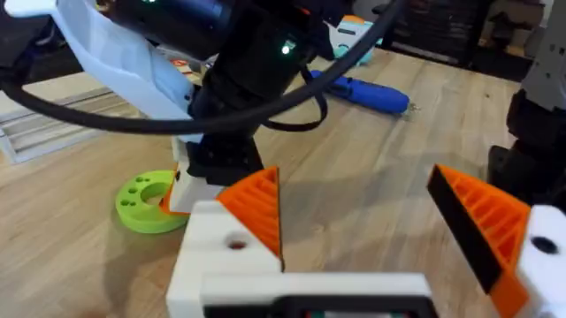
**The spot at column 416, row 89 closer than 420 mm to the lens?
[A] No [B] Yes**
[A] No

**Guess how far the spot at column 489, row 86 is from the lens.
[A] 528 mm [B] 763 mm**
[B] 763 mm

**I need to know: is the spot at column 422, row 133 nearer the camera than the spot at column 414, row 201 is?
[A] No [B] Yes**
[A] No

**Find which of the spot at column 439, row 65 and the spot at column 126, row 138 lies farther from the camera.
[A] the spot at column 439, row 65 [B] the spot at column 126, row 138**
[A] the spot at column 439, row 65

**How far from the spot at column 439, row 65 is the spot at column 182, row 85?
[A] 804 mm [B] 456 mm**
[A] 804 mm

